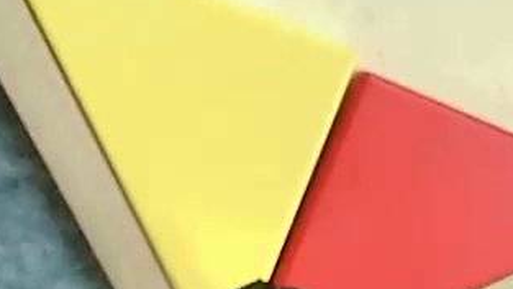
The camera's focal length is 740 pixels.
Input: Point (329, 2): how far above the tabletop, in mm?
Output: 0
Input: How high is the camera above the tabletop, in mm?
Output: 145
